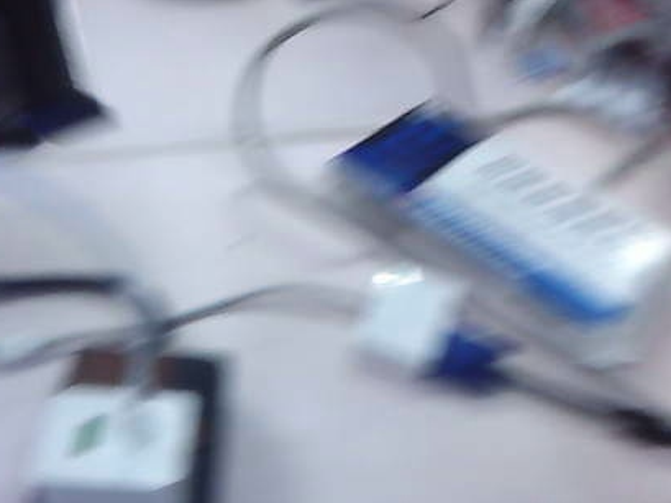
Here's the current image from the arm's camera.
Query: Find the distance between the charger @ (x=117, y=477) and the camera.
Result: About 0.224 m.
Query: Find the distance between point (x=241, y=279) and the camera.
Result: About 0.423 m.
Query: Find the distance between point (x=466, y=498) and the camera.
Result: About 0.348 m.
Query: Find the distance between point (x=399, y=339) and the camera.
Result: About 0.388 m.
